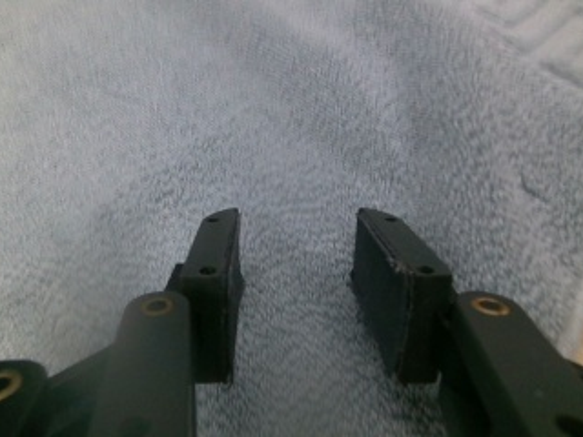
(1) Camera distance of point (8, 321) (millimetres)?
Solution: Around 114 millimetres.
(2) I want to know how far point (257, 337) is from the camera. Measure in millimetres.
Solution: Around 103 millimetres.
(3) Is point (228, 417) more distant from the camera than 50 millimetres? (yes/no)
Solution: Yes.
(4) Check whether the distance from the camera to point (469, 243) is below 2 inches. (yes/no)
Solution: No.
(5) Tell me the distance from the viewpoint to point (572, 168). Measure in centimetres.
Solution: Around 13.8 centimetres.
